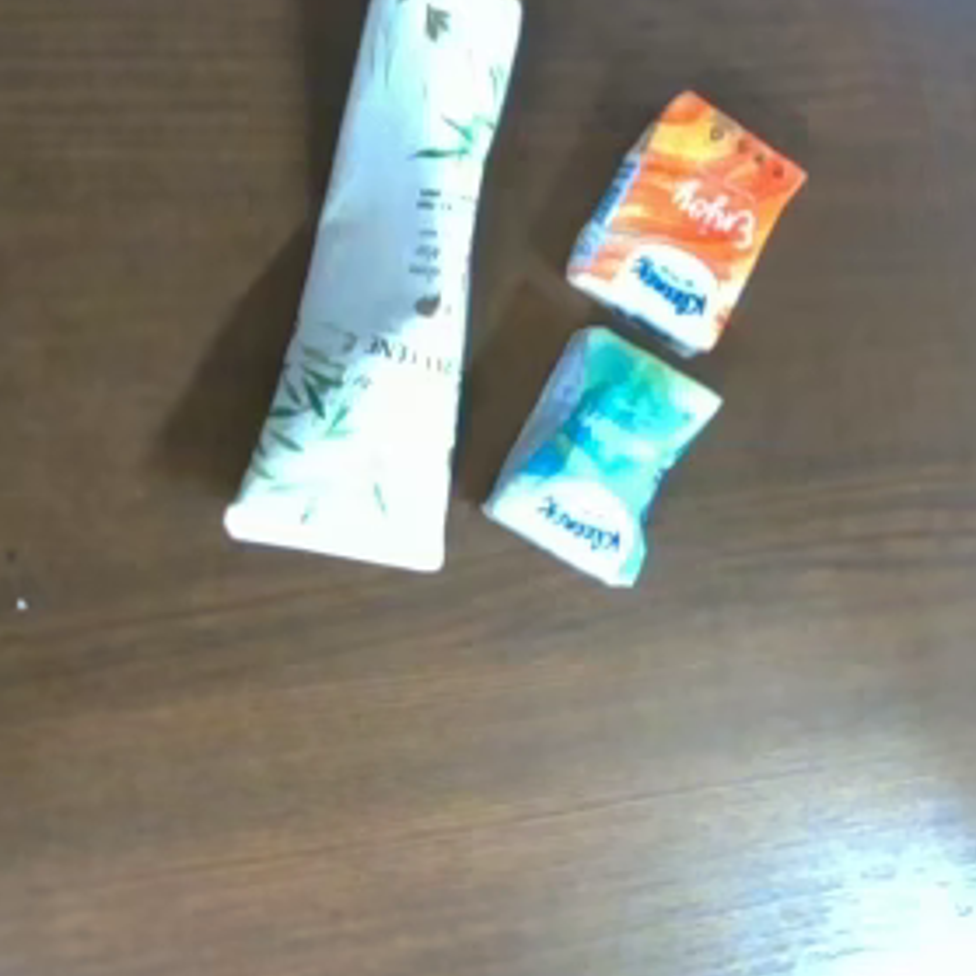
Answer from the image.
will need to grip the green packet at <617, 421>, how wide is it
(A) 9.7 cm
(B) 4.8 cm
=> (B) 4.8 cm
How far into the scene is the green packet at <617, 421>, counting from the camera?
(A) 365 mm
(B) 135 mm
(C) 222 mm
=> (A) 365 mm
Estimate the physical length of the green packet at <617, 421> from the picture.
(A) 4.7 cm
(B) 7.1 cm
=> (B) 7.1 cm
